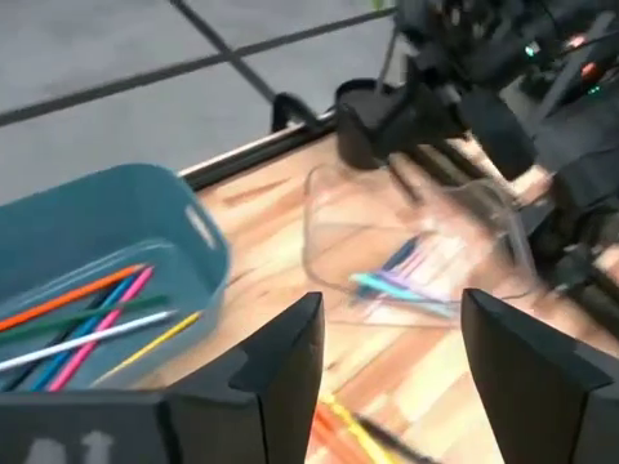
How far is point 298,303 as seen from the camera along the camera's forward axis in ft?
0.319

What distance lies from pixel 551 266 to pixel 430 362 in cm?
23.5

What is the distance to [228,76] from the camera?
1.988m

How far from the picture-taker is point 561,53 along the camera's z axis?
28.0 centimetres

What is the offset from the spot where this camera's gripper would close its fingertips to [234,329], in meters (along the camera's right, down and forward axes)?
(-0.105, 0.091, 0.377)

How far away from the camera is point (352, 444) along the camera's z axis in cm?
42.3

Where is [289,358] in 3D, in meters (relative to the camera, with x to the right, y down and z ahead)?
(-0.003, 0.021, 0.071)

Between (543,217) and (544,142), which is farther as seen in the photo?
(544,142)

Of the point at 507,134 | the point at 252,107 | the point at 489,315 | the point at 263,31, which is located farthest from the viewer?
the point at 263,31

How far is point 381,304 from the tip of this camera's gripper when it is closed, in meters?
0.424

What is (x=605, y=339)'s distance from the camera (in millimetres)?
518

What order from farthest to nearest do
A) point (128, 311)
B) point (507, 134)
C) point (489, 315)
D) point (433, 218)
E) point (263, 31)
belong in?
point (263, 31), point (433, 218), point (128, 311), point (507, 134), point (489, 315)

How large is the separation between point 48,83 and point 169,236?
5.629 feet

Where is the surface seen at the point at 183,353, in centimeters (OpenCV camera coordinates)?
(-13.4, 13.2, 46.4)

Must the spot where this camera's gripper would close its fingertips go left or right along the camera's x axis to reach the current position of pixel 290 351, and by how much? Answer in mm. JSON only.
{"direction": "left", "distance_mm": 24}

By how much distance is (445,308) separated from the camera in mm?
521

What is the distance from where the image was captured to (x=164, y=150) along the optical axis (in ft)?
5.536

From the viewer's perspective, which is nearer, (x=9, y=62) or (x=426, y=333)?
(x=426, y=333)

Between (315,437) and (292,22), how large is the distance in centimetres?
234.3

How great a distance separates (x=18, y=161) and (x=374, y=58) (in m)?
1.664

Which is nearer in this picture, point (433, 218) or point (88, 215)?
point (88, 215)

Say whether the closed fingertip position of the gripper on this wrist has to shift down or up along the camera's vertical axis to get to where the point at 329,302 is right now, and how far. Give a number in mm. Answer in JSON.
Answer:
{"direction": "down", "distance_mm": 67}

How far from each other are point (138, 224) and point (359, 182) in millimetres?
311

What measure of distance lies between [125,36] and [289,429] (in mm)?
2385

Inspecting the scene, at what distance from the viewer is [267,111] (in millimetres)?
1879

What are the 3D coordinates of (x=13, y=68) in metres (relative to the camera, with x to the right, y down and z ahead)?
(-1.223, -0.679, 1.863)

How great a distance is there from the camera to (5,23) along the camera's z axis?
6.648 feet
